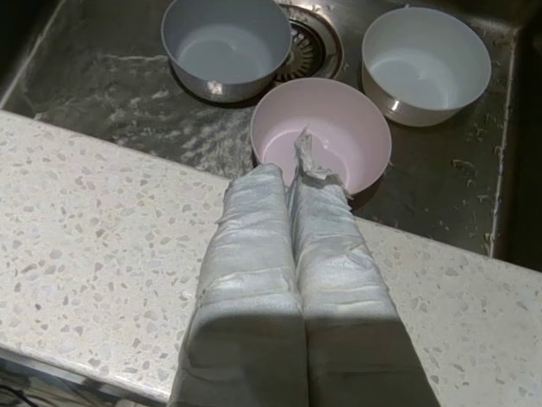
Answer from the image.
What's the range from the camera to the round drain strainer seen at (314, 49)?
58.2 centimetres
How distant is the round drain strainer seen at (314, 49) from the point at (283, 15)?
4.8 centimetres
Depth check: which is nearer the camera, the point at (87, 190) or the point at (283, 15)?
the point at (87, 190)
